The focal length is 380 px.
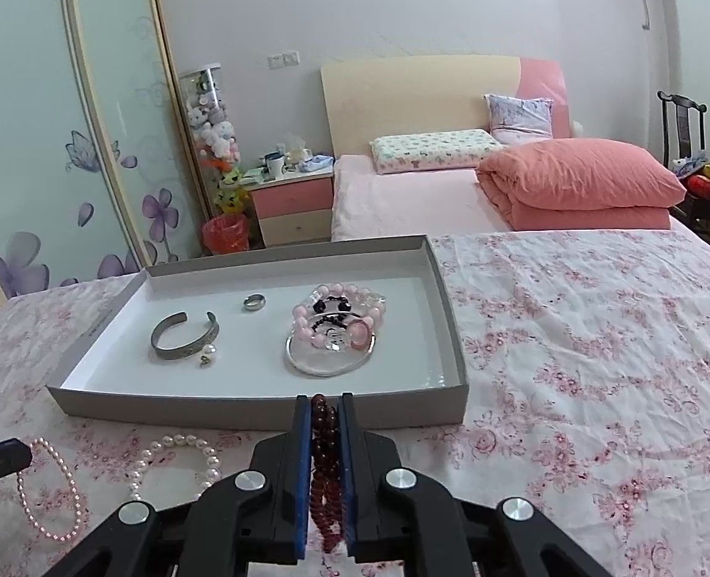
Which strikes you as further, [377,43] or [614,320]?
[377,43]

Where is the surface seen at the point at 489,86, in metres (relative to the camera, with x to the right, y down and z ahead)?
(0.806, -1.189, 1.893)

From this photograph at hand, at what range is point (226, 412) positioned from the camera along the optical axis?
0.714 ft

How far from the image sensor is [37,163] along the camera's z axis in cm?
91.7

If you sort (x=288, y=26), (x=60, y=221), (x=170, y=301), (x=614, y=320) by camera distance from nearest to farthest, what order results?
(x=614, y=320) → (x=170, y=301) → (x=60, y=221) → (x=288, y=26)

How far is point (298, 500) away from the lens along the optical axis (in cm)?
6.5

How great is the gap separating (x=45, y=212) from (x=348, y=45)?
5.821 ft

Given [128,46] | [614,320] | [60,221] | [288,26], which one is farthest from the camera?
[288,26]

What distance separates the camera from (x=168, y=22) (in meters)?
1.69

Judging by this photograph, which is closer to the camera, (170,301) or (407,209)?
(170,301)

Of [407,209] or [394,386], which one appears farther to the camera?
[407,209]

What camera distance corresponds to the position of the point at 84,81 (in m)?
1.10

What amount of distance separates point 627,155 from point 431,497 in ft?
4.68

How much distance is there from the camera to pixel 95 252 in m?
1.25

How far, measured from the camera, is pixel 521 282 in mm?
342

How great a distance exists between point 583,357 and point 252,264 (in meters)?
0.33

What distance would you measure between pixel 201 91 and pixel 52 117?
0.98 m

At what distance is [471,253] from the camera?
0.40m

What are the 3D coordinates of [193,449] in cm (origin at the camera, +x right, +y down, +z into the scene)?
(-10.6, 10.7, 21.8)

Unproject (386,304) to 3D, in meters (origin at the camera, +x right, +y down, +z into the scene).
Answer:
(0.028, 0.014, 0.334)

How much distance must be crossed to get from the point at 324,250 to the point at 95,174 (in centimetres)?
142.5

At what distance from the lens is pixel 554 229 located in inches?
42.26

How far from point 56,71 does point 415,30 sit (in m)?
1.85
